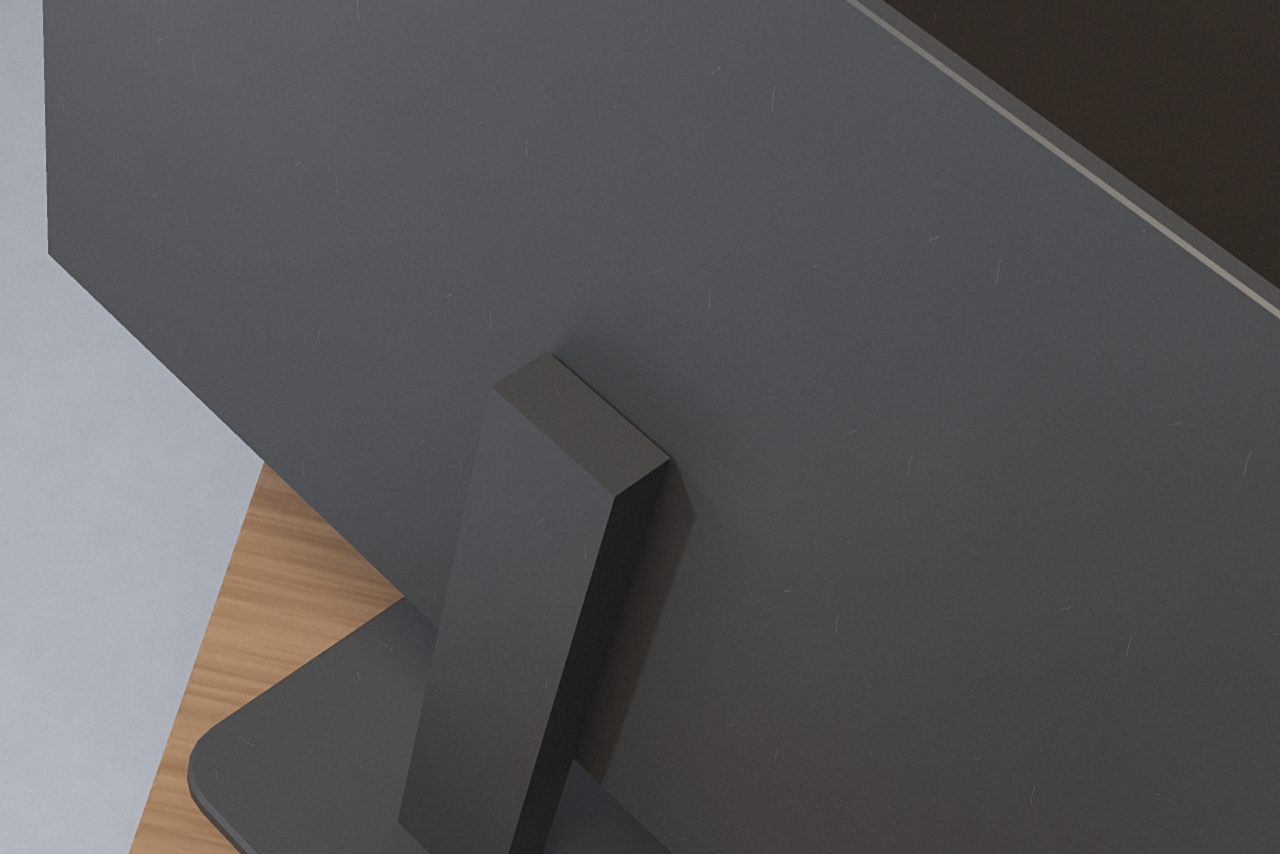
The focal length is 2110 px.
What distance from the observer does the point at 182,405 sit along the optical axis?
6.849 feet

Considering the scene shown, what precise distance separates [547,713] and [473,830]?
0.347 ft

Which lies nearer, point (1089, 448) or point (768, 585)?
point (1089, 448)

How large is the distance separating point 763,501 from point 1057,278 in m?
0.150

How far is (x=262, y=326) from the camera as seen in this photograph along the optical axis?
0.799 meters

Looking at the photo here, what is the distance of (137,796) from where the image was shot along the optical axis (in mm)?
1803

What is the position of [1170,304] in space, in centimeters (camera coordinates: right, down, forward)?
(12.3, -2.8, 49.1)

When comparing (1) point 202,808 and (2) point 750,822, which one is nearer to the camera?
(2) point 750,822

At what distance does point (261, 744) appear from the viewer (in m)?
0.870

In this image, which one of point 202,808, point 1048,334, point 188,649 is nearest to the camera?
point 1048,334

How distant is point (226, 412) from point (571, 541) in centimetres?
23.9

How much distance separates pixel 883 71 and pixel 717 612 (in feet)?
0.720

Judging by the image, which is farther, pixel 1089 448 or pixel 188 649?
pixel 188 649

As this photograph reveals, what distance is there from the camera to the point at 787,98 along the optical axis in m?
0.547

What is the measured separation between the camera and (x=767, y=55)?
54.4 cm

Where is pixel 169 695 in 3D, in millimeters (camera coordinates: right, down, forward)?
(-417, 238, 1873)

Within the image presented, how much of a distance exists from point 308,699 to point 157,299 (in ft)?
0.587

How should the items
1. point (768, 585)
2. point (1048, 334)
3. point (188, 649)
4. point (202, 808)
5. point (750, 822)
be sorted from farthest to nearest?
1. point (188, 649)
2. point (202, 808)
3. point (750, 822)
4. point (768, 585)
5. point (1048, 334)

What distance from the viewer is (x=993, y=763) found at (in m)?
0.617

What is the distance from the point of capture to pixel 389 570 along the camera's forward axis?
820 millimetres

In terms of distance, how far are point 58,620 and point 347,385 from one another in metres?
1.214

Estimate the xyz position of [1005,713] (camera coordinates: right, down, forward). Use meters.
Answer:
(0.104, 0.082, 0.602)

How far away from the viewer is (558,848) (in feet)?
2.841
